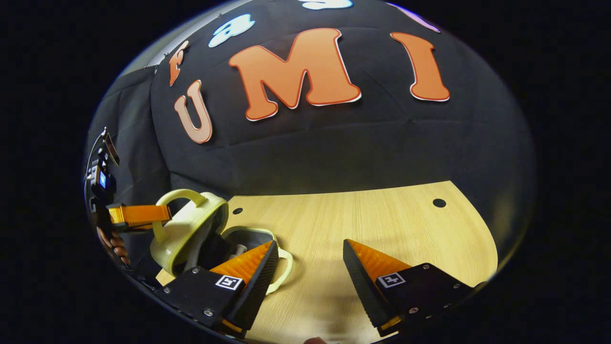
Q1. How far off is the point at <336, 178> from the point at <308, 73>? Measure in m.
A1. 0.390

Q2. So which is further, the point at <219, 279> or the point at <364, 103>?
A2. point at <364, 103>

Q3. Q: distance between the point at <219, 279> and the point at <182, 148>? Measure in m.
A3. 0.792

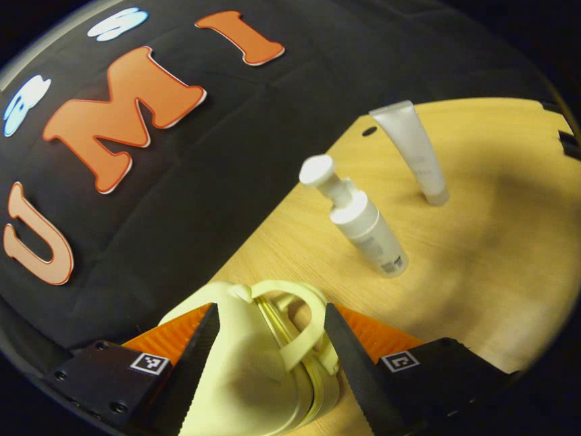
Q4. How far off is the point at <144, 353> from the point at <318, 69>? Measure in m.
A4. 0.578

Q5. So which is further, the point at <148, 336> or the point at <144, 353>?
A5. point at <148, 336>

Q6. Q: distance between the point at <394, 338> and the point at <380, 351>? Measure in m.
A6. 0.014

